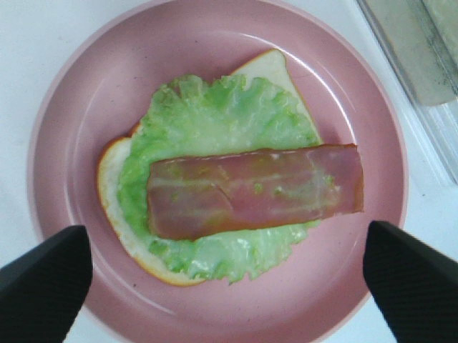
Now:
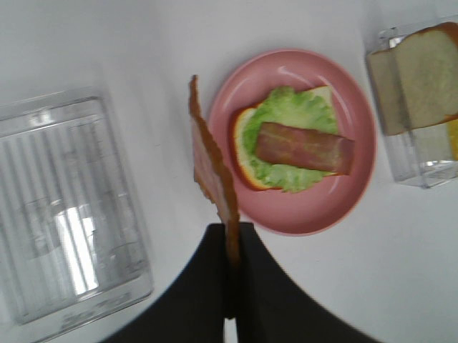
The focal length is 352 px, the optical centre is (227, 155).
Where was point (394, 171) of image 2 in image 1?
[450, 164]
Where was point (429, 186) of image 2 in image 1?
out of view
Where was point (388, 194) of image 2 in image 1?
[446, 210]
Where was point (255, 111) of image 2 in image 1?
[131, 143]
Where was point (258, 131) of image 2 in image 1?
[148, 182]
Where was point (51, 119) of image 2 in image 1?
out of view
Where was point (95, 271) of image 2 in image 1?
out of view
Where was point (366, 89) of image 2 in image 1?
[362, 31]
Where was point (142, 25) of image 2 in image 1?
out of view
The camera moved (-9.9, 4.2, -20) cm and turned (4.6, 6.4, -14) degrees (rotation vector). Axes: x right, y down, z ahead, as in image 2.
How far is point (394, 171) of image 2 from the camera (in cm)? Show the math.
In image 1: (450, 164)
Lens distortion: small
With the camera's turn undone = (450, 164) rotated by (-4.6, -6.4, 14) degrees = (389, 237)
Parallax in y = 237 - 171 = 66 px
Pixels from centre = 237 - 155 = 82 px
Depth = (focal length * move down - pixels from centre * move ahead) / parallax = (352 * 4.2 - 82 * (-20)) / 66 = (1478.4 - (-1640)) / 66 = 3118.4 / 66 = 47.2 cm
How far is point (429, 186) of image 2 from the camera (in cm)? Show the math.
In image 1: out of view, so can't triangulate
Estimated depth ≈ 41.9 cm
